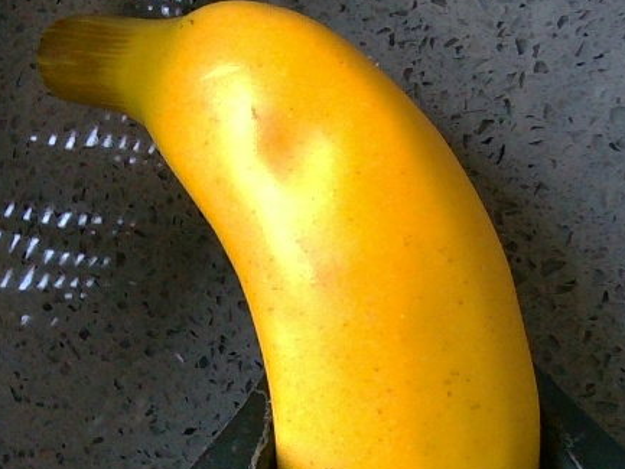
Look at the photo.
Q: Depth-wise, the point at column 371, row 341 or the point at column 618, row 171: which comes first? Return JSON.
A: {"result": "point at column 371, row 341"}
Q: Is the banana at column 370, row 321 out past 6 in from the camera? Return JSON.
A: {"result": false}
Q: In terms of distance to the camera, which is greater: the point at column 184, row 449 or the point at column 378, row 124? Return JSON.
A: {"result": "point at column 184, row 449"}
Q: Which of these two is further from the camera: the point at column 123, row 322, the point at column 598, row 273? Return JSON.
A: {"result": "point at column 123, row 322"}
Q: Compute the norm of the vector from the point at column 378, row 124 to the point at column 618, row 171. Give it in inches. Roughly is fine. Return JSON.
A: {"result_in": 2}
Q: What's the depth of the point at column 619, row 10 in this frame, in inches? Roughly is fine. Return JSON.
A: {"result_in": 4}
